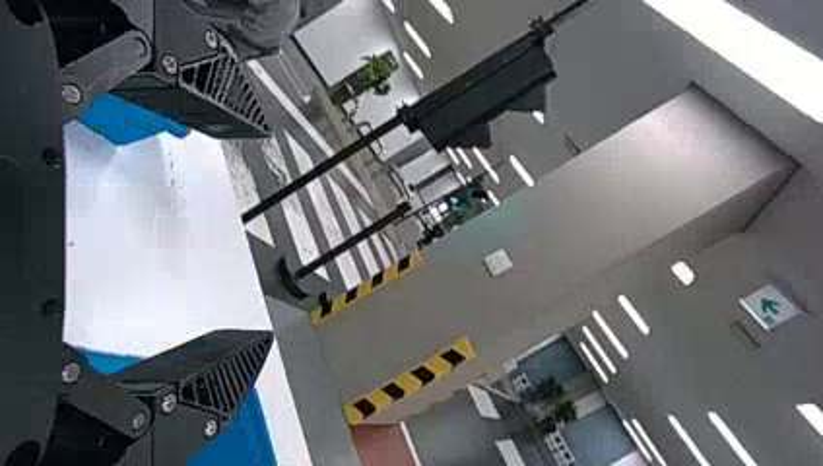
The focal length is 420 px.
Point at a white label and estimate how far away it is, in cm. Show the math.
Pixel: (773, 309)
Endpoints: (757, 320), (783, 294)
Span in pixels = sqrt((783 - 757)**2 + (320 - 294)**2) = 37 px
Physical span ~ 24.2 cm
Depth = focal length * physical span / span in pixels = 420 * 24.2 / 37 = 274.7 cm
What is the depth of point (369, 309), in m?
2.55
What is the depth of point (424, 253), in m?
2.60
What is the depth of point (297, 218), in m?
3.52
